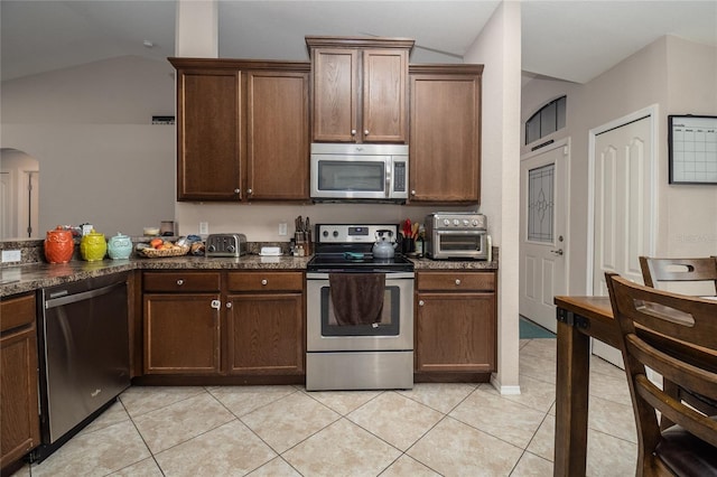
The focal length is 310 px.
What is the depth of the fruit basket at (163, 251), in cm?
233.4
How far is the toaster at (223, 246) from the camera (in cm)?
242.4
